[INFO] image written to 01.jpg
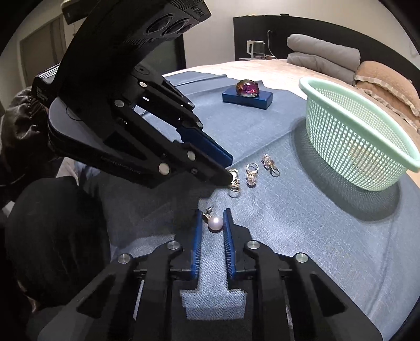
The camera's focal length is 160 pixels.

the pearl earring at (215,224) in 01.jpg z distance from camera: 11.4 centimetres.
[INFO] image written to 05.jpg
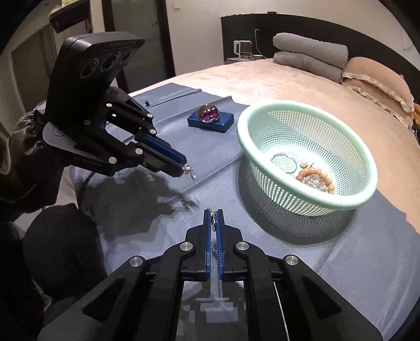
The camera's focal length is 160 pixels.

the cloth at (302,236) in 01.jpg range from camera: 10.5 centimetres.
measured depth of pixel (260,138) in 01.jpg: 19.2 centimetres.
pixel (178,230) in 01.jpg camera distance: 12.0 centimetres.
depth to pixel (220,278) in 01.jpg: 9.2 centimetres.
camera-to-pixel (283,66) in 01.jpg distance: 75.9 centimetres.
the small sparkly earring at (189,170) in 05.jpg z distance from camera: 17.0 centimetres.
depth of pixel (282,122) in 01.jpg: 22.0 centimetres.
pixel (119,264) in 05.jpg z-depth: 15.7 centimetres.
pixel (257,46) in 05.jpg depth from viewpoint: 137.1 centimetres.
